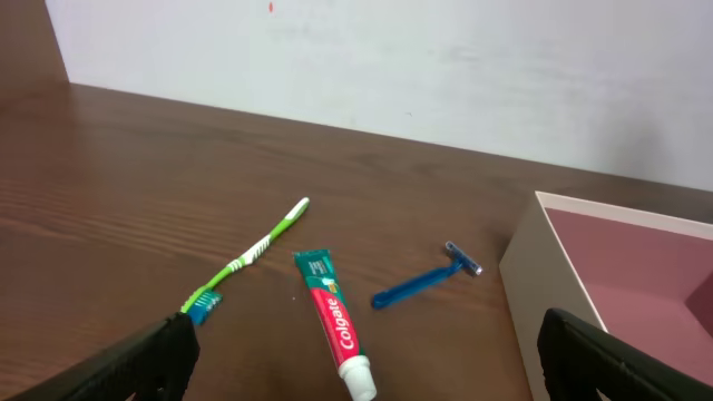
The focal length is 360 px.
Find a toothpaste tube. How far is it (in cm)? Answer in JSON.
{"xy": [313, 261], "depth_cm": 32.4}
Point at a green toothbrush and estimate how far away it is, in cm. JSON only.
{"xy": [204, 300], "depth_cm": 27.7}
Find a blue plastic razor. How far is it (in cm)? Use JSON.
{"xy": [402, 291], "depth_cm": 31.6}
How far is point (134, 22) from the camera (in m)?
0.55
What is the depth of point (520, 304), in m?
0.30
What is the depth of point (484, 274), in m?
0.36
